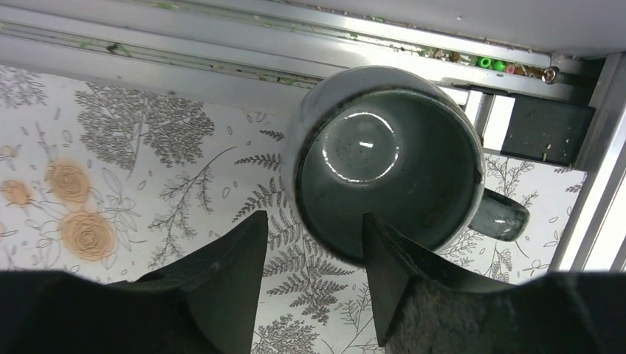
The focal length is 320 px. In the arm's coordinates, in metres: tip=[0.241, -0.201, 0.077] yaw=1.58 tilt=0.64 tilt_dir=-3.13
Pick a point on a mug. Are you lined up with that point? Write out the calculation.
Mug: pixel (383, 158)
Where the gripper would land, going straight down: (314, 219)
Gap right in the picture ≈ 0.044 m
Gap up in the picture ≈ 0.019 m
Picture right, in the arm's axes = (cos(yaw), sin(yaw)) = (cos(1.58), sin(1.58)) = (-0.009, 1.000)
Picture up, in the arm's axes = (-sin(yaw), cos(yaw)) = (-1.000, -0.009)
Move = gap right × picture right + gap up × picture up = 0.044 × (-0.009, 1.000) + 0.019 × (-1.000, -0.009) = (-0.019, 0.044) m
Target = tip + move = (0.241, -0.201) + (-0.019, 0.044) = (0.222, -0.157) m
Length of the move = √((-0.019)² + 0.044²) = 0.048 m
Lined up (within 0.02 m)? 0.048 ≥ 0.02, so no
